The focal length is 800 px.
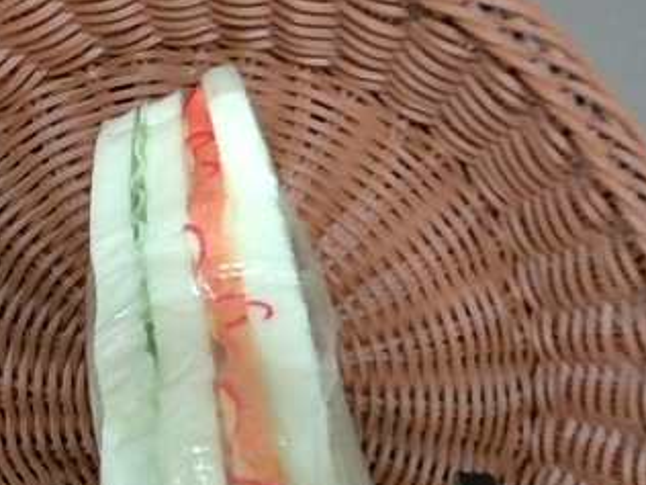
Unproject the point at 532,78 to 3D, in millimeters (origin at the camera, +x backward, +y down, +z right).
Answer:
(-213, -44, 56)

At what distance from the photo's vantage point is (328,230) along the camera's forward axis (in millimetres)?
258

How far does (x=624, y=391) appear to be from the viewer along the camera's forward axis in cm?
23.9

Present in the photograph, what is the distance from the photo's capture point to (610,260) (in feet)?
0.760

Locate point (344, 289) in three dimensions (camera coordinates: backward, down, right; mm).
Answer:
(-260, 15, 7)

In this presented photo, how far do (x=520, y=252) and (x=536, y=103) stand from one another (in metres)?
0.058

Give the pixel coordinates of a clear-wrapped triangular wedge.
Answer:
(219, 387)

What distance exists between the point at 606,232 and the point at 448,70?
2.54 inches

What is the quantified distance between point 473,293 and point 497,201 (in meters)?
0.031

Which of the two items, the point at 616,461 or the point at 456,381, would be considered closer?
the point at 616,461

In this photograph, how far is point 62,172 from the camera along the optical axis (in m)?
0.250

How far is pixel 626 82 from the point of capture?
277mm

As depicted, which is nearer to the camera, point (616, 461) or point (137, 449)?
point (137, 449)

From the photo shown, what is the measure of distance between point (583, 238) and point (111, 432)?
0.146 m

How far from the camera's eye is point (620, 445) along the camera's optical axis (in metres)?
0.241

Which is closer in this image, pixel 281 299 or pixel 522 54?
pixel 281 299

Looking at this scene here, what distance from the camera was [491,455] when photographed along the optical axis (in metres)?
0.268

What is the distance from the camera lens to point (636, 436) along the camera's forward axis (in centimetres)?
23.8
